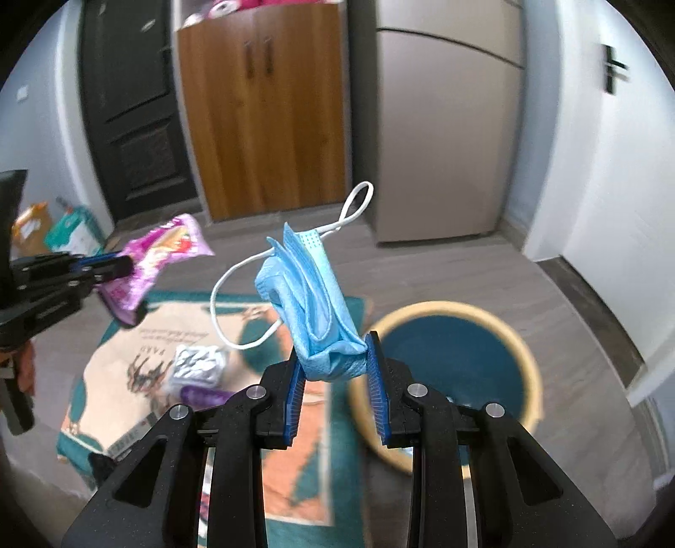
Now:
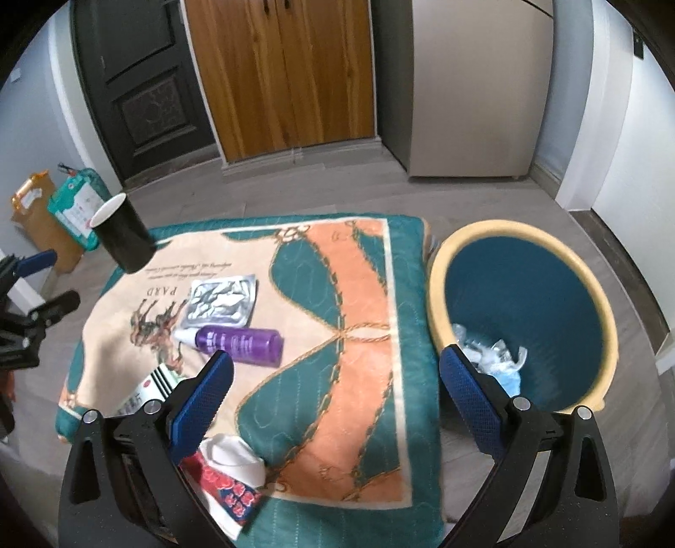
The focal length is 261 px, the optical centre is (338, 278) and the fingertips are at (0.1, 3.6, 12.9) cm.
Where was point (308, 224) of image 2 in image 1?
[269, 305]
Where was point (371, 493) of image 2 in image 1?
[301, 513]
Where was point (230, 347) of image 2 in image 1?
[205, 402]
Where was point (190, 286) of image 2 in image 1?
[176, 349]
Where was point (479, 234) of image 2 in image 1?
[413, 314]
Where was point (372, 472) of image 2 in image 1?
[303, 498]
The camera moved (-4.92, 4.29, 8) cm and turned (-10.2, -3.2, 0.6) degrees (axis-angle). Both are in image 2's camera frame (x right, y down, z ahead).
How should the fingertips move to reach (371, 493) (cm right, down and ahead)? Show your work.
In image 1: (301, 513)
Lens distortion: too large to triangulate
Depth ≈ 14.7 cm
Right of the camera ≈ 2.6 cm
Down from the camera ≈ 16.4 cm
Offset = (right, down, depth) - fingertips = (2.6, 16.4, 14.7) - (0.1, 3.6, 12.9) = (2.5, 12.8, 1.8) cm
If I closed now, would that point be between the fingertips? no
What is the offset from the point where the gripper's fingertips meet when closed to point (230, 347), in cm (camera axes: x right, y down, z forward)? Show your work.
In image 1: (205, 402)
Lens distortion: too large to triangulate
Depth ≈ 21.9 cm
Right of the camera ≈ -9.9 cm
Down from the camera ≈ 6.3 cm
Offset = (right, down, depth) - fingertips = (-9.9, 6.3, 21.9) - (0.1, 3.6, 12.9) = (-10.0, 2.7, 9.0) cm
If I closed now, would that point be between the fingertips? no
